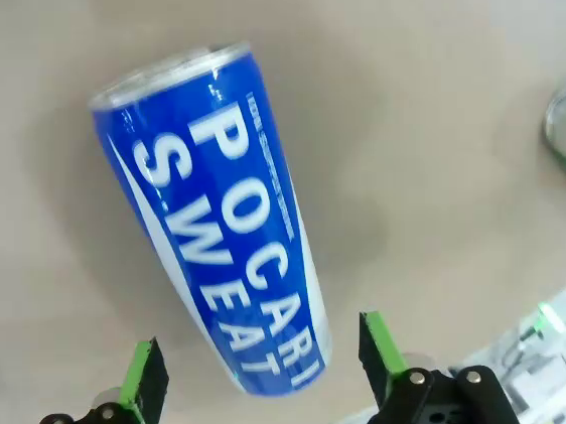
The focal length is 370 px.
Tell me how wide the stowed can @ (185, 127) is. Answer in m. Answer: 0.045 metres
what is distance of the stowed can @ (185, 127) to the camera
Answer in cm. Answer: 8.4 centimetres
